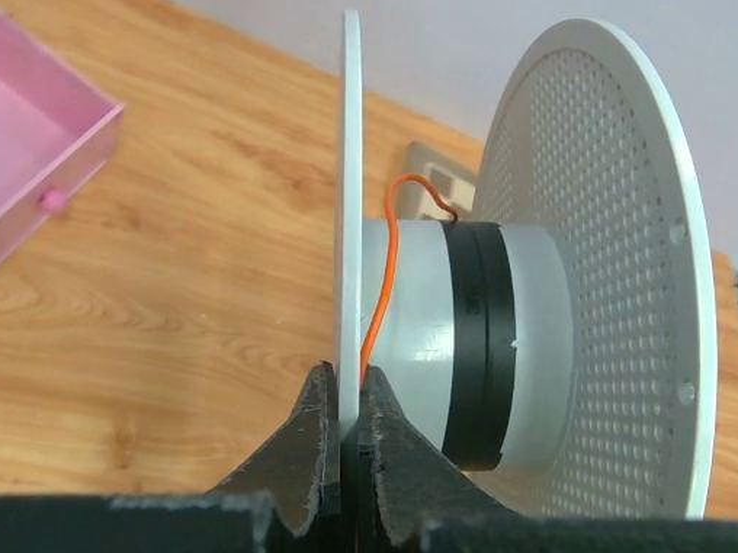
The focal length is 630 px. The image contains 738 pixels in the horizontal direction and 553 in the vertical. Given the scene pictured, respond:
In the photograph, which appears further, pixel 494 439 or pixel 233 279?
pixel 233 279

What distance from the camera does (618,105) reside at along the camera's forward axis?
0.145m

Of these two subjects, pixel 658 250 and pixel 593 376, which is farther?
pixel 593 376

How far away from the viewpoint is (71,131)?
48.8cm

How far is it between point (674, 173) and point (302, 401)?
83mm

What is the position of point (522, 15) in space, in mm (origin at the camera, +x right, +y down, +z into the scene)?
(143, -245, 601)

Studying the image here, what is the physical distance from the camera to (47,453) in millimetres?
403

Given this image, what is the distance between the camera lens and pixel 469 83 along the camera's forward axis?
0.679 m

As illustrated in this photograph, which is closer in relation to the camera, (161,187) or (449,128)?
(161,187)

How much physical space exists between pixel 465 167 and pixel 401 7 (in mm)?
175

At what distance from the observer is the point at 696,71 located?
25.45 inches

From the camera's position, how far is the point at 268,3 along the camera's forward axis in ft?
1.986

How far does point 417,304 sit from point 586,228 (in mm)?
46

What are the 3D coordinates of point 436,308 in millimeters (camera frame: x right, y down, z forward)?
(17, 8, 163)

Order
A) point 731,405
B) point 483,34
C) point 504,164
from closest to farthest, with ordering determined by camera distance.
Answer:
point 504,164
point 483,34
point 731,405

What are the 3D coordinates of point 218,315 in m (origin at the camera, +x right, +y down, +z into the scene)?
(-0.121, 0.032, 0.503)

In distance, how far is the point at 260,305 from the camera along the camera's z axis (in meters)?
0.526

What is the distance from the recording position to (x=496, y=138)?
22.3cm

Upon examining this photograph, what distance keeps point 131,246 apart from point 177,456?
0.549 ft

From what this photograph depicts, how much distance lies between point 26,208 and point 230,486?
39.9 centimetres

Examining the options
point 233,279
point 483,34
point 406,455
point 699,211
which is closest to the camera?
point 406,455

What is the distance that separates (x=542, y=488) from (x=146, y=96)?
1.641 ft

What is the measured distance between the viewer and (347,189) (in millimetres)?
116
